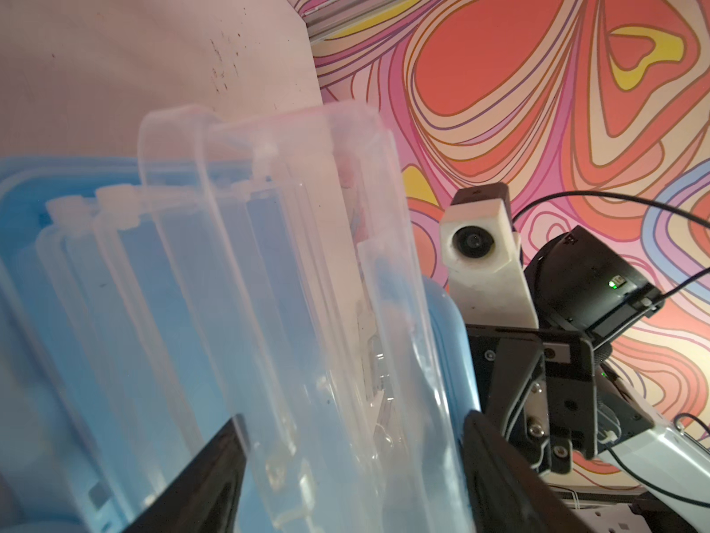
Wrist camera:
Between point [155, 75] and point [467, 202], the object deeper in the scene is point [155, 75].
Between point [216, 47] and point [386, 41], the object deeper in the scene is point [386, 41].
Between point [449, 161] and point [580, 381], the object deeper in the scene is point [449, 161].
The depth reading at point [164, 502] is 6 cm.
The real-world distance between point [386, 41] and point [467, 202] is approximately 56 cm.
